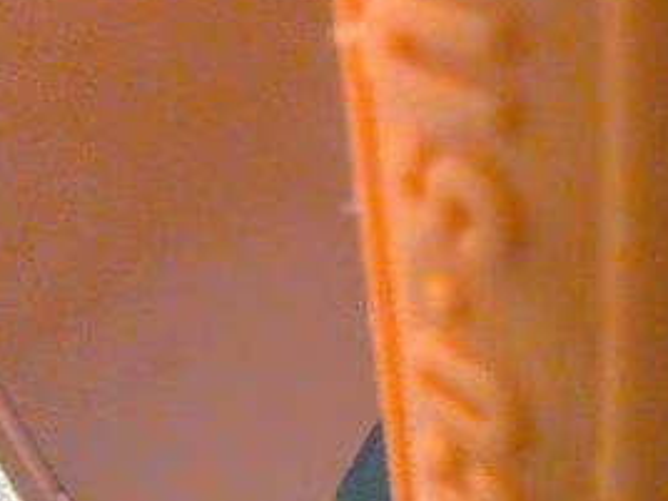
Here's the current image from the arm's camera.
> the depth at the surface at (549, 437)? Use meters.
Along the camera's viewing axis, the surface at (549, 437) is 0.058 m out.
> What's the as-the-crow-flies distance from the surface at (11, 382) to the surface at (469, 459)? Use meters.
The surface at (11, 382) and the surface at (469, 459) are 0.955 m apart.
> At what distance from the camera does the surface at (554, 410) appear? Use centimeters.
The distance from the camera to the surface at (554, 410) is 5.7 cm.
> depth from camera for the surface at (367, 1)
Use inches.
The surface at (367, 1) appears at a camera distance of 2.3 in.
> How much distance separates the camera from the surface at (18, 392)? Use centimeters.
In this image, the depth of the surface at (18, 392) is roughly 97.1 cm.
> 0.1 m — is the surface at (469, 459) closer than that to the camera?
Yes
